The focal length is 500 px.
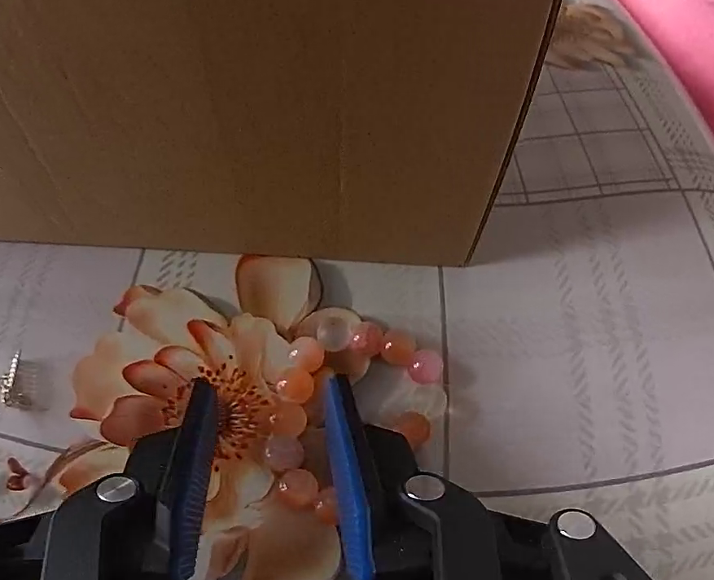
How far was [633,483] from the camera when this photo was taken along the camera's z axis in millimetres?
114

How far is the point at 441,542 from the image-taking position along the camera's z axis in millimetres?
68

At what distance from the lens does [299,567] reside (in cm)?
11.0

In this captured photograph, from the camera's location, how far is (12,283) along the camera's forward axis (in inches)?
5.79

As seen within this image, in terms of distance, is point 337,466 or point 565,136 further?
point 565,136

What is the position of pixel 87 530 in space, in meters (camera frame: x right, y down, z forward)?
(-0.039, 0.037, 0.061)

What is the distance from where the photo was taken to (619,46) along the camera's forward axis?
21.2cm

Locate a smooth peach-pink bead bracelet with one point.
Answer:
[345, 365]

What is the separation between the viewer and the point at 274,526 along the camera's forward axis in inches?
4.52

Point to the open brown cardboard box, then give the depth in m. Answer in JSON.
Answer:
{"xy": [166, 78], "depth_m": 0.093}

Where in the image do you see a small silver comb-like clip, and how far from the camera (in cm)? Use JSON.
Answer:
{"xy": [11, 383], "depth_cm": 12.8}

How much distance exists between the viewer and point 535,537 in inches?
3.05

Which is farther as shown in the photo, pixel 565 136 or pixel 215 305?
pixel 565 136

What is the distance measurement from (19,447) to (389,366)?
11.2 centimetres

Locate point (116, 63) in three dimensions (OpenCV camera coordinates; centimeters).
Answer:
(-4.9, -4.8, 8.9)

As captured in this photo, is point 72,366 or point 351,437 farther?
point 72,366

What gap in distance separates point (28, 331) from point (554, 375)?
0.164 metres

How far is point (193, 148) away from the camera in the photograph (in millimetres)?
113

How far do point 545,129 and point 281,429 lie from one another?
0.491 ft
